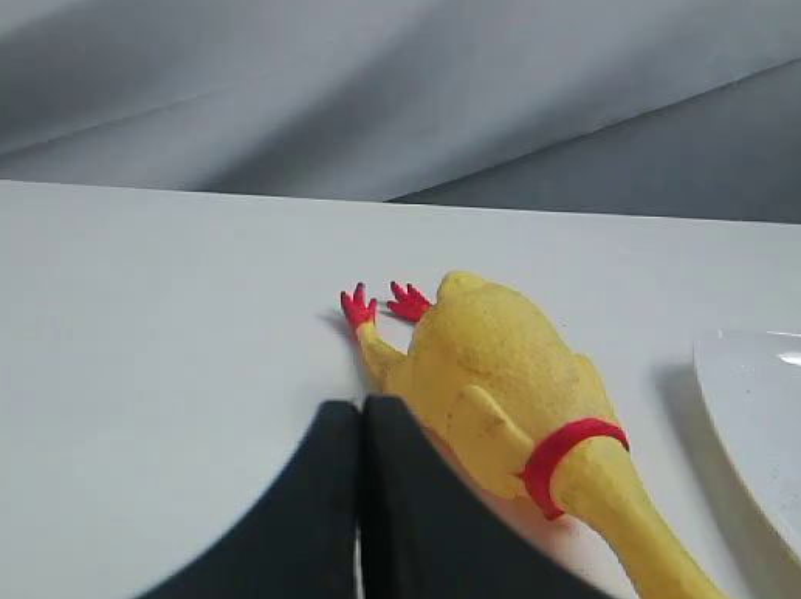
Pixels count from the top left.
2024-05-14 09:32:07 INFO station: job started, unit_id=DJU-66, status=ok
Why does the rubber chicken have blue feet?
Its feet are actually red, not blue.
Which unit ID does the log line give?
DJU-66
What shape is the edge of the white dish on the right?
The part of its edge in view is curved.
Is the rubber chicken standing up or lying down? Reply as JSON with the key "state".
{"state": "lying down"}
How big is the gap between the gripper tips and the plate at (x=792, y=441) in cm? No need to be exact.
37 cm
